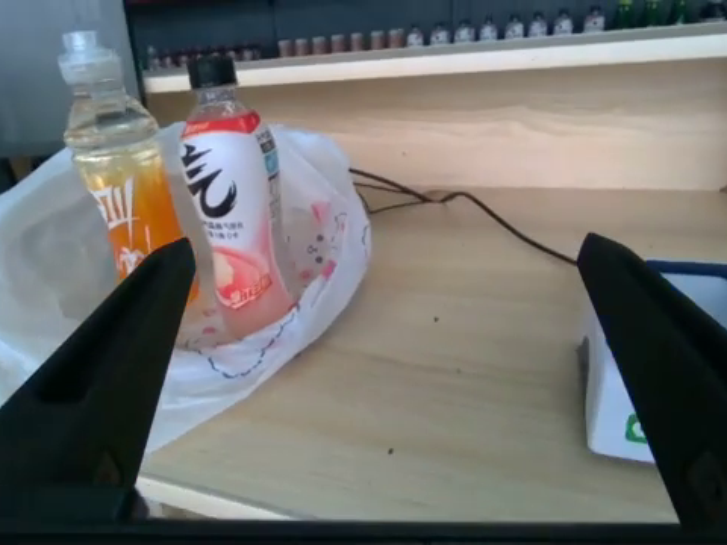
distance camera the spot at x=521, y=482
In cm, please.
Approximately 27.4 cm.
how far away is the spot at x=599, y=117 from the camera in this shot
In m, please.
I'd say 0.585 m.
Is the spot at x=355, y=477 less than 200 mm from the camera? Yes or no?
no
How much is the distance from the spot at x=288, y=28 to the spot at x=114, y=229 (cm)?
That's roughly 194.7 cm.
